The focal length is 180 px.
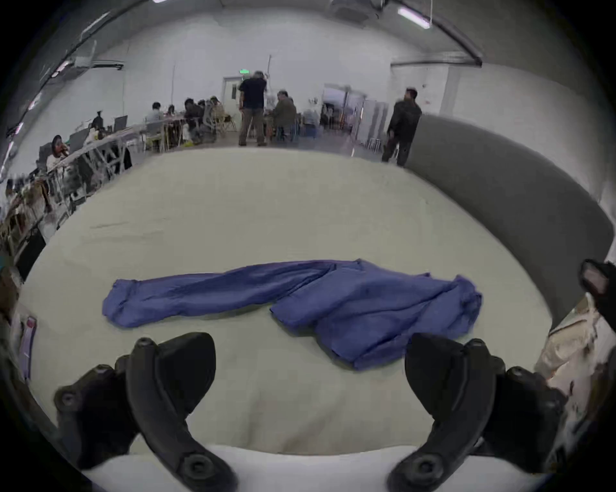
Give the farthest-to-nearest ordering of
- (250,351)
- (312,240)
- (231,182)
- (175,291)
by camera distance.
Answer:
1. (231,182)
2. (312,240)
3. (175,291)
4. (250,351)

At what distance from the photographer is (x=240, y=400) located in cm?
15.0

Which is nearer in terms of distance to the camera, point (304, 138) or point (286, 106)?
point (286, 106)

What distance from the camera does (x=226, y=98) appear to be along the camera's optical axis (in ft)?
14.943

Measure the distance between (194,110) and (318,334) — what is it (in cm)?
478.9

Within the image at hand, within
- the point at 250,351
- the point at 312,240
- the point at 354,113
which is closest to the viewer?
the point at 250,351

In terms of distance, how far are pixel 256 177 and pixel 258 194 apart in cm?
15.4

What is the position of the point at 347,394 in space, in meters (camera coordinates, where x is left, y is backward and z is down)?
(-0.047, -0.170, 0.178)

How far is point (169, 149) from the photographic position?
3235 millimetres

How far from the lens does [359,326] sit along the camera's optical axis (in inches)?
8.24

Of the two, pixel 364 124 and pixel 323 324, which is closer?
pixel 323 324

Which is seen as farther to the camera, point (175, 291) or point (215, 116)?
point (215, 116)

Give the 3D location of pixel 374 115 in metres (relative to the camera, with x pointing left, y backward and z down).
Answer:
(-2.261, -4.980, -4.436)

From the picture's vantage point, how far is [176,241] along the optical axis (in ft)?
1.074

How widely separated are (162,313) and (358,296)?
11.16 inches

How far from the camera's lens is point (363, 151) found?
4922 mm

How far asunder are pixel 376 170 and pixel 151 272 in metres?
1.150

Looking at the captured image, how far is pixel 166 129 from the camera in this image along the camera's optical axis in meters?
2.961

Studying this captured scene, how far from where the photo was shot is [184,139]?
126.39 inches

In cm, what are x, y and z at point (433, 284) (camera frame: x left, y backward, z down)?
(-19.9, -24.4, 6.1)

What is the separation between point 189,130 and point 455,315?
494.8 centimetres

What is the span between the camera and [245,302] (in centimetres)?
24.4

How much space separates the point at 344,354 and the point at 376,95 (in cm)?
816.0
